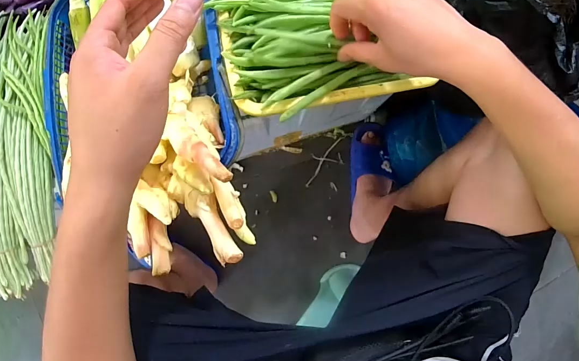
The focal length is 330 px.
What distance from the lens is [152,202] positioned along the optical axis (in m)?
0.276

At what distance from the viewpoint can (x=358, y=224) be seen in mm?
727

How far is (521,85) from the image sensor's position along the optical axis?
0.721 ft

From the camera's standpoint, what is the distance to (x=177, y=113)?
309 mm

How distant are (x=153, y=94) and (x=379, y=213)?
573mm

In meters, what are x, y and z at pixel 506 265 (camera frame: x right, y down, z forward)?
(0.258, 0.103, 0.327)

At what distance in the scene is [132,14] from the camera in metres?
0.203

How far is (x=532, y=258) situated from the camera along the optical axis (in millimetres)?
326

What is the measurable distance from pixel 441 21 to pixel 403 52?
43 millimetres

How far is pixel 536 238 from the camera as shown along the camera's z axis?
315mm

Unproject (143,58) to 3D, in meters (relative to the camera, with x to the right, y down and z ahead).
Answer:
(-0.080, -0.065, 0.157)

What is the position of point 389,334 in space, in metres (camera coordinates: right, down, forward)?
(0.121, 0.194, 0.371)

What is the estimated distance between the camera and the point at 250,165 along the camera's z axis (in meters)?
0.809

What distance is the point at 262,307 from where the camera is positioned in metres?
0.806
